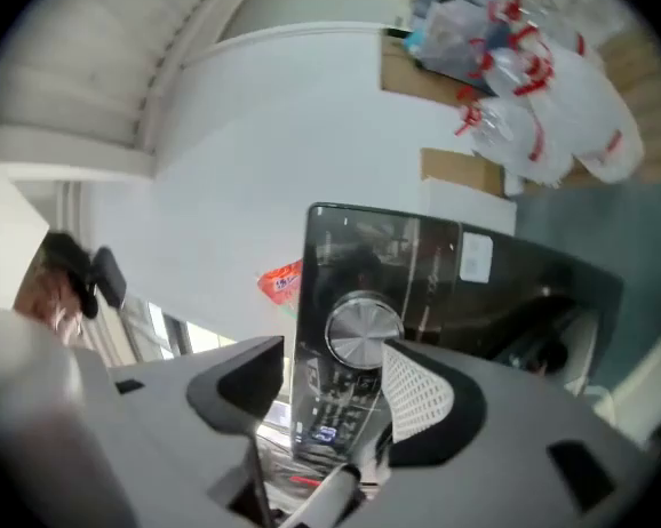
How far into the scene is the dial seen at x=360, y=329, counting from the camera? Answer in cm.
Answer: Roughly 13.8 centimeters.
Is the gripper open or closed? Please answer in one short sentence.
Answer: The gripper is open.
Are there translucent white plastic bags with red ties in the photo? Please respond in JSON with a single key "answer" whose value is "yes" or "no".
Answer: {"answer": "yes"}
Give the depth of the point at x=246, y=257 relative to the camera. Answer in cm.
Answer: Roughly 98.6 centimeters.
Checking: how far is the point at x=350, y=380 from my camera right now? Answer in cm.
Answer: Roughly 16.6 centimeters.
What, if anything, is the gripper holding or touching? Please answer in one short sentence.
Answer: The gripper does not appear to be holding anything, although its jaws are in front of a glossy black appliance panel.
